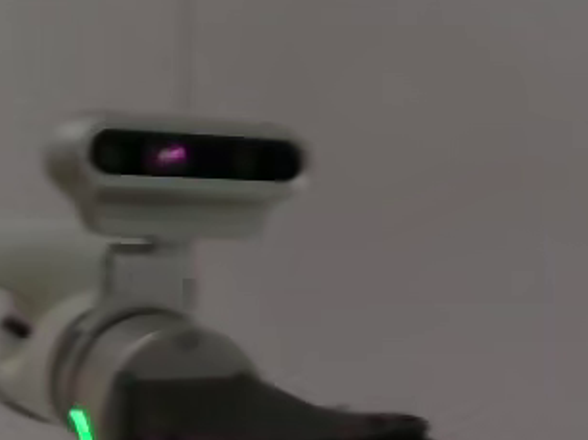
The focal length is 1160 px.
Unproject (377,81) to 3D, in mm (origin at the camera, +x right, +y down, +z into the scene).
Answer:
(58, -96, 802)

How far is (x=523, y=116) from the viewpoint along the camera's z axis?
83.4 cm

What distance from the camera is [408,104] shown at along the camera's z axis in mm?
810

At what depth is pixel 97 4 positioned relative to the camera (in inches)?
29.67

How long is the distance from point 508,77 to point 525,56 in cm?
2.1

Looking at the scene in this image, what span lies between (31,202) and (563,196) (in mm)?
376

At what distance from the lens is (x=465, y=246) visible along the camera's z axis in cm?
82.9

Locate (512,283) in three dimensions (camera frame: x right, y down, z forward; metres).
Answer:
(0.158, 0.046, 0.842)

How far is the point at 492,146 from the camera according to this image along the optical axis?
2.721 ft

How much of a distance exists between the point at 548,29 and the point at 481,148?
4.01 inches

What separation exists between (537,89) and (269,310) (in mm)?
251

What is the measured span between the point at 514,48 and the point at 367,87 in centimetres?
11.5

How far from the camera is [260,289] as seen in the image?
0.789 meters

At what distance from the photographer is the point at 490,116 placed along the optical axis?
2.716 ft

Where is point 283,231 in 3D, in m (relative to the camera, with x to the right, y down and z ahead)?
(-0.007, 0.008, 0.791)

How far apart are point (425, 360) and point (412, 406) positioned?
35mm

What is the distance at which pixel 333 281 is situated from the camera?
802mm

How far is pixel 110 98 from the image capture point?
2.508 feet
